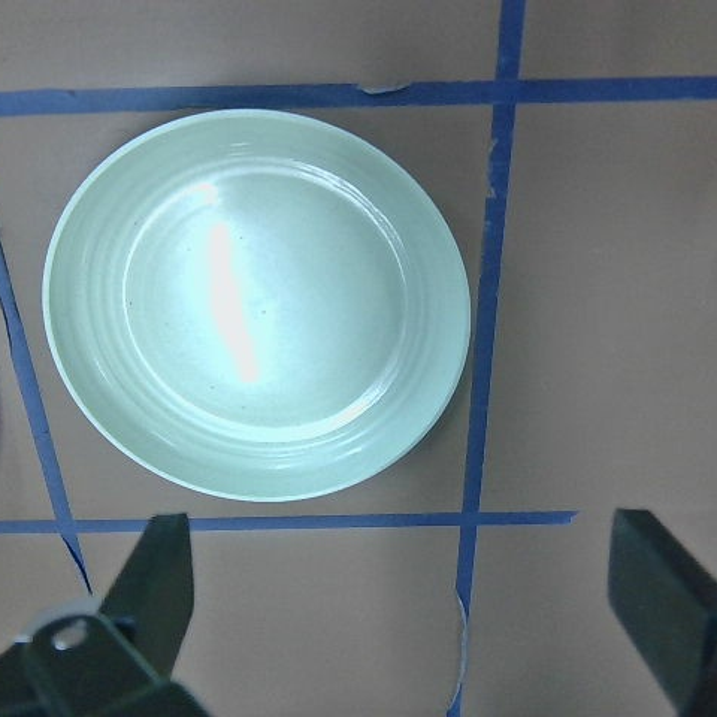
Operator: How far ahead, along the approach direction, is the plate @ column 256, row 298 from the gripper fingers? Round it.
Robot: 7 inches.
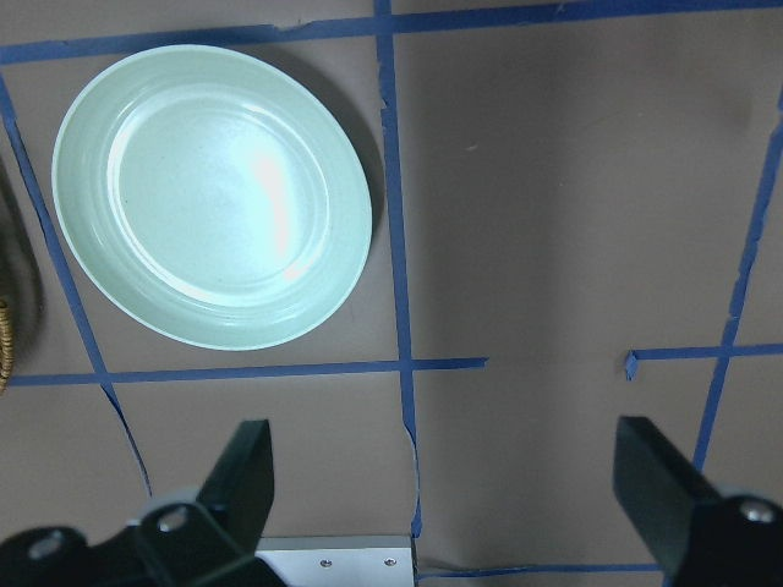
Operator: How far ahead, along the approach direction, is the glossy plate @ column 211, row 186 from the gripper fingers? Round it.
Robot: 9 inches.
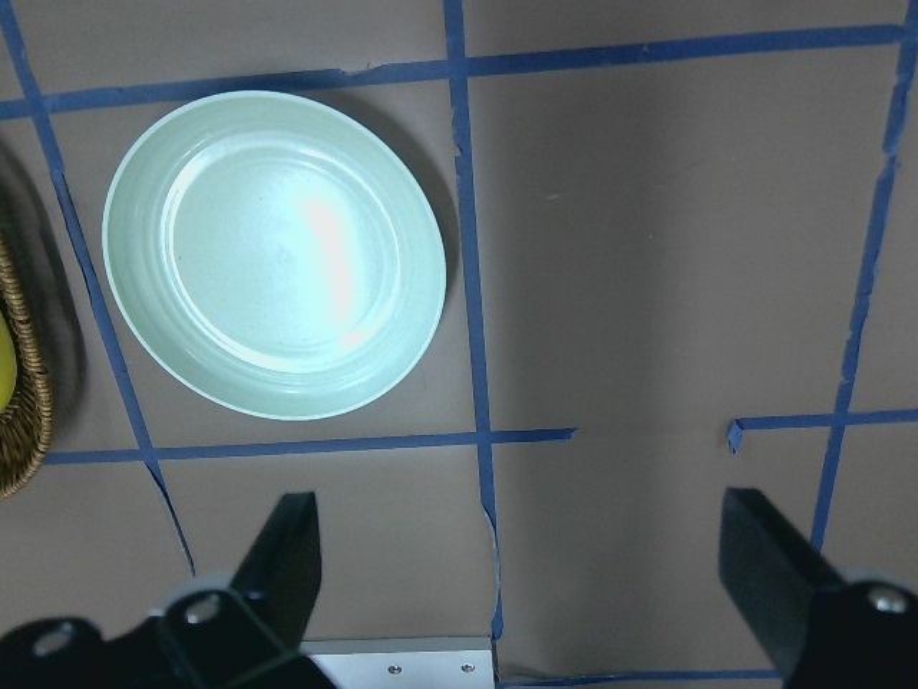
Operator: How far ahead, along the approach direction, is the plate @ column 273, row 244 from the gripper fingers? Round it.
Robot: 10 inches.
